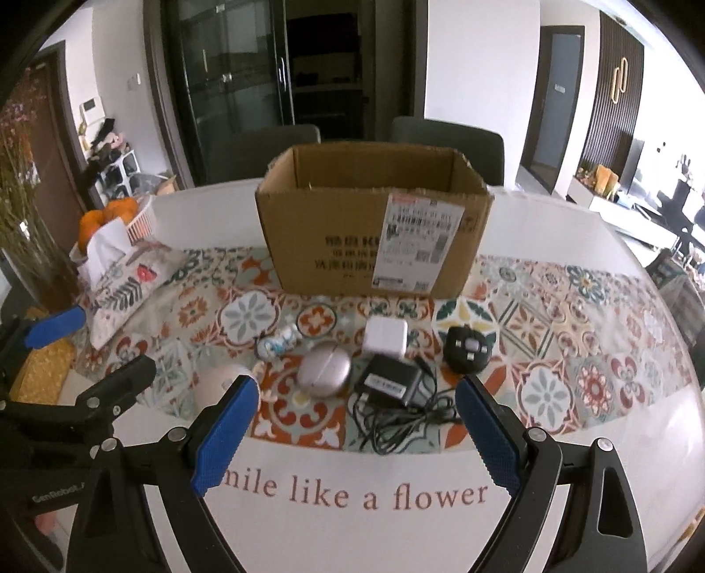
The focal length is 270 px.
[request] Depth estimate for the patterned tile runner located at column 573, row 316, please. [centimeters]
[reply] Depth: 31.6 centimeters.
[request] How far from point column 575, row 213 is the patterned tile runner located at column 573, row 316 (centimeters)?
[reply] I'd say 42.9 centimeters.
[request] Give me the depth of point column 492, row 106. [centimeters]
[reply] 100.5 centimeters.
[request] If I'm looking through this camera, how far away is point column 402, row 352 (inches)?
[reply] Close to 10.5 inches.
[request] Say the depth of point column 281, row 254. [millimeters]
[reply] It's about 299 millimeters away.
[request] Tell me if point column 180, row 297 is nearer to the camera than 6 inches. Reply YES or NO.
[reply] NO
